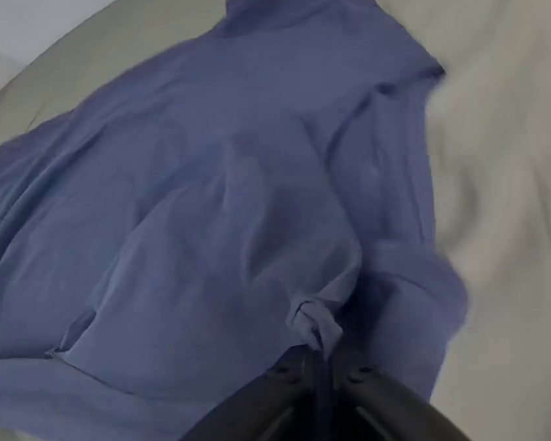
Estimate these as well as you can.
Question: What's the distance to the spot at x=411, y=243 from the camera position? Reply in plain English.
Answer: The camera is separated from the spot at x=411, y=243 by 18.9 centimetres.

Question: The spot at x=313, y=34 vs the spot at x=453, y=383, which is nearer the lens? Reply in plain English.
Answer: Between the spot at x=313, y=34 and the spot at x=453, y=383, the lens is nearest to the spot at x=453, y=383.

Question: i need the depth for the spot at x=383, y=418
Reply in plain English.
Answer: In this image, the depth of the spot at x=383, y=418 is roughly 7.1 centimetres.

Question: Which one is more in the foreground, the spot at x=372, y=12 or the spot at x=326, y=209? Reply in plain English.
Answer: For the spot at x=372, y=12 versus the spot at x=326, y=209, closer to the camera is the spot at x=326, y=209.

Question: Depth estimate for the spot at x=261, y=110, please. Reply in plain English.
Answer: The spot at x=261, y=110 sits 29.1 centimetres from the camera.

